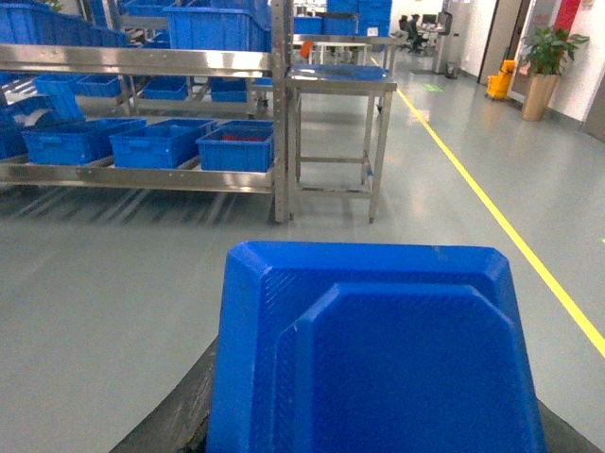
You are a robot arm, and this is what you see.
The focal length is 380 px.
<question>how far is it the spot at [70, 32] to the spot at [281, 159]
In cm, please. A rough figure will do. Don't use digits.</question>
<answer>One hundred eighteen centimetres.</answer>
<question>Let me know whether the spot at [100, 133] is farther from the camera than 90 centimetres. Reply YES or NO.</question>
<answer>YES.</answer>
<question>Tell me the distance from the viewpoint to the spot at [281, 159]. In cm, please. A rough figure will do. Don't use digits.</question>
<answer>Two hundred centimetres.</answer>
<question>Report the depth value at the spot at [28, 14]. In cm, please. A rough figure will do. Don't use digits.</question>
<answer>One hundred sixty-one centimetres.</answer>
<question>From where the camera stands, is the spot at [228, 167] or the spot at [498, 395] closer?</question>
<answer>The spot at [498, 395].</answer>
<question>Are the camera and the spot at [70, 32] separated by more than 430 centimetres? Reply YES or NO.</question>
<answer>NO.</answer>
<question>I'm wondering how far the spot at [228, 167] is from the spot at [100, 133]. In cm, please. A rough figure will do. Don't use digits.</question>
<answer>Seventy-five centimetres.</answer>
